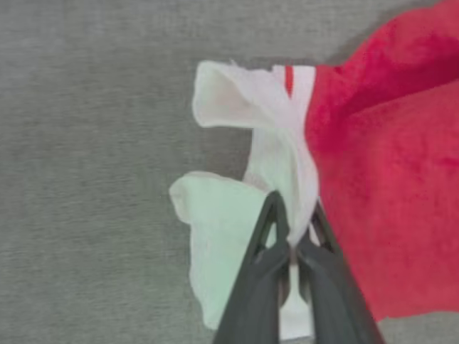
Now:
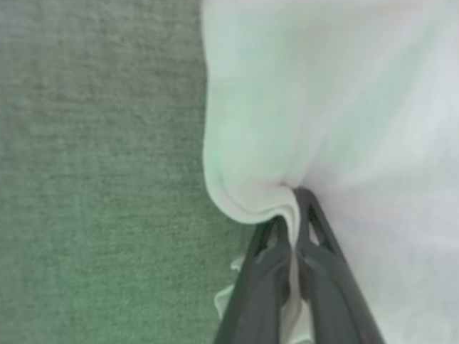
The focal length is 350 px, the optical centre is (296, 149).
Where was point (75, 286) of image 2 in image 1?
out of view
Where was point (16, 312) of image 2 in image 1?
out of view
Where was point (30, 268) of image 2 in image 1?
out of view
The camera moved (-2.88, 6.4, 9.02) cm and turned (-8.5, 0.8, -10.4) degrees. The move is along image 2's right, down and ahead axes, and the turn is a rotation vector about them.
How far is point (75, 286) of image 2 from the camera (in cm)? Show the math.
Match in image 1: out of view, so can't triangulate
Depth by eye ≈ 9.1 cm
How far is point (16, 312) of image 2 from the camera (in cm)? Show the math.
Match in image 1: out of view, so can't triangulate
Depth by eye ≈ 9.0 cm
